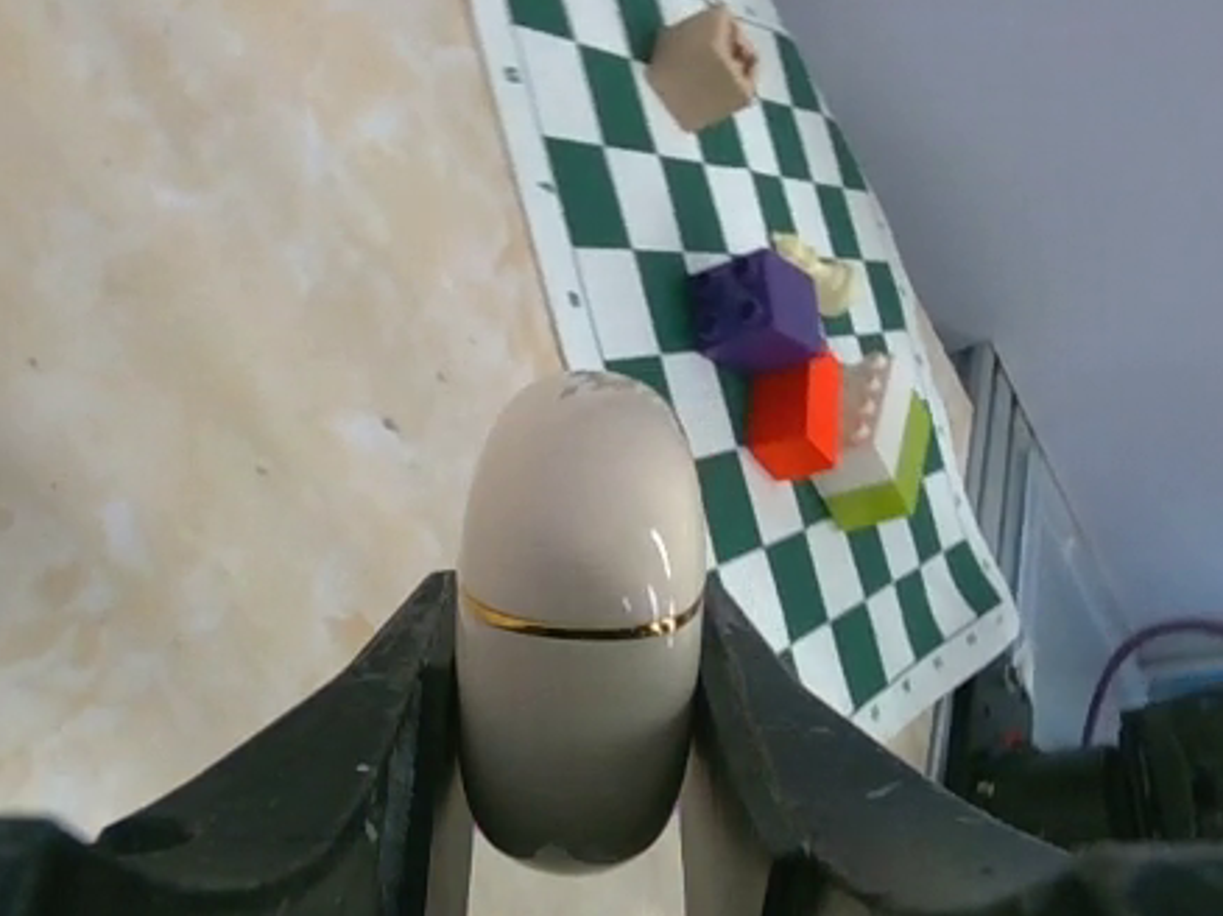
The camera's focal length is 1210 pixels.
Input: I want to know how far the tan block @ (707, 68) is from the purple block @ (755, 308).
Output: 98 millimeters.
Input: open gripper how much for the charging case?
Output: 21 millimeters.
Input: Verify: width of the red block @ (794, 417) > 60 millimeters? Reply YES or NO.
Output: NO.
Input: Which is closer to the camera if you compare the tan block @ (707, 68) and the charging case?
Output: The charging case.
